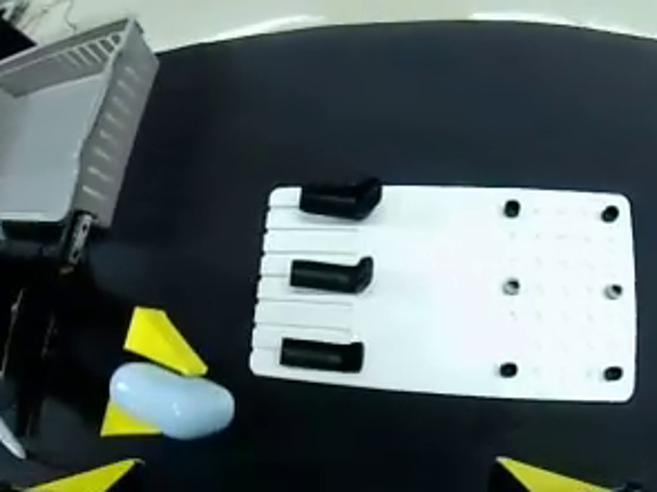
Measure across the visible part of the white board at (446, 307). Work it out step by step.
Actual span: about 15.5 cm
Opposite edges: (442, 392), (452, 189)
Apparent span = sqrt((452 - 442)^2 + (392 - 189)^2) = 203 px
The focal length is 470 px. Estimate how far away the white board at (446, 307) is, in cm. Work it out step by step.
Distance from the camera = focal length * actual span / apparent span = 470 * 15.5 / 203 = 35.9 cm
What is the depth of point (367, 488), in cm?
33.6
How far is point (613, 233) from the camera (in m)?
0.313
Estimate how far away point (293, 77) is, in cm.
42.0
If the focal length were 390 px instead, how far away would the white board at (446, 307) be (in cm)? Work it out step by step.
Distance from the camera = focal length * actual span / apparent span = 390 * 15.5 / 203 = 29.8 cm
